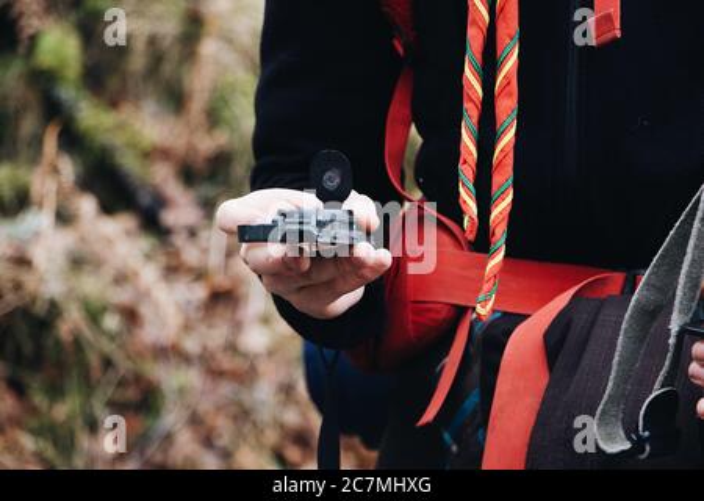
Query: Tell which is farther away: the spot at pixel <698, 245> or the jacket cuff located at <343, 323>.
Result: The jacket cuff located at <343, 323>
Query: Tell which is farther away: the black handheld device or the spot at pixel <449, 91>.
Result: The spot at pixel <449, 91>
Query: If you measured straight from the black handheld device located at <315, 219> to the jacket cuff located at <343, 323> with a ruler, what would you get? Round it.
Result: About 0.2 m
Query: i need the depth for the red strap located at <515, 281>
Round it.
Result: About 1.3 m
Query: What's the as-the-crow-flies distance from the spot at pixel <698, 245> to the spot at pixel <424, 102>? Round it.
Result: About 0.3 m
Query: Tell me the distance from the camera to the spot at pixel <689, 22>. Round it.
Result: About 1.2 m
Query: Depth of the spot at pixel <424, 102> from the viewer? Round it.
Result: About 1.3 m
